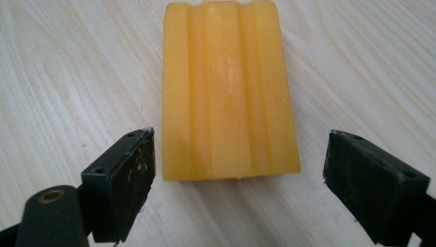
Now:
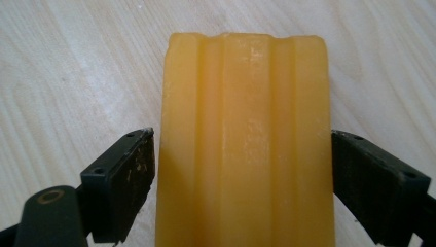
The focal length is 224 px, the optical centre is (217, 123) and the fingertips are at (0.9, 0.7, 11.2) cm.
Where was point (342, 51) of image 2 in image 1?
[291, 15]
